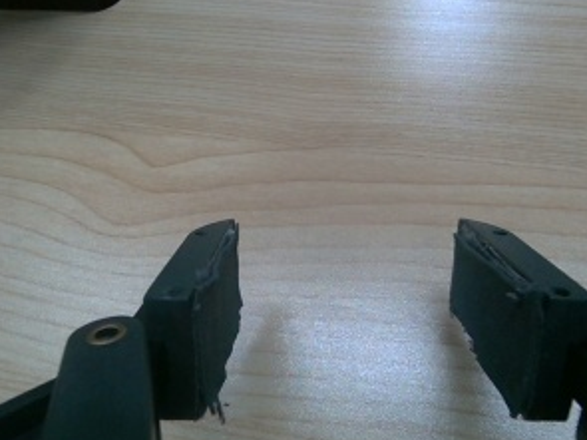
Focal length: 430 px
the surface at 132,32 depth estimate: 8 in
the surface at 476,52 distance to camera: 7 in
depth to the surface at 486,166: 6 in
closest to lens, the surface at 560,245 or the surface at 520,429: the surface at 520,429
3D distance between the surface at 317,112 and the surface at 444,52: 2 in
